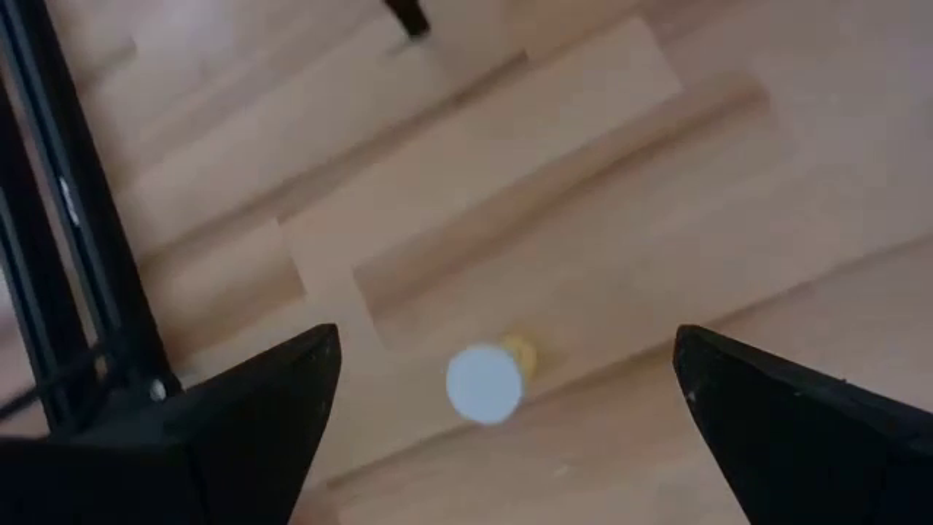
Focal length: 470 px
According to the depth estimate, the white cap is 16.1 cm from the camera.
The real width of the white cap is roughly 2.7 cm.
